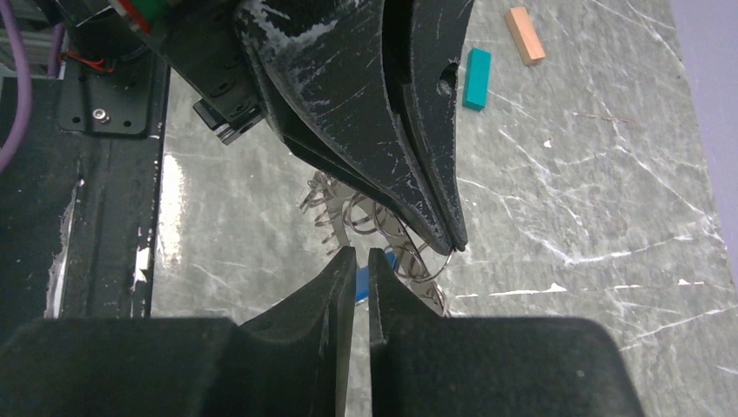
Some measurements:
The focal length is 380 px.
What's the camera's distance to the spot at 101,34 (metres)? 0.316 m, roughly.
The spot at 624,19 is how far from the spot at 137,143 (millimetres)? The distance is about 670 mm.
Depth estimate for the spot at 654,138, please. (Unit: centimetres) The depth is 52.5 cm.
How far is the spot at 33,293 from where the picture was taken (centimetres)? That's 30.2 cm.
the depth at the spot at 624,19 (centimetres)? The camera is 56.0 cm from the spot at 624,19.
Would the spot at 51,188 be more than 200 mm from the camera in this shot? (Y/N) Y
